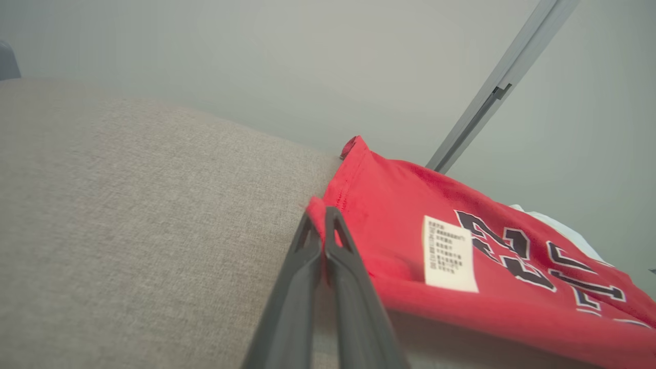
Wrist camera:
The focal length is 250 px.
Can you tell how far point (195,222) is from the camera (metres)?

approx. 0.148 metres

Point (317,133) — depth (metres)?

approx. 0.565 metres

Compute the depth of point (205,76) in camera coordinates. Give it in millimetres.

approx. 492 millimetres

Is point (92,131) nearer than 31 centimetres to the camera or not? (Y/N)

Y

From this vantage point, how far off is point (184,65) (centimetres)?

approx. 47.9 centimetres

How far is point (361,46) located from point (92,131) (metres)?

approx. 0.434 metres

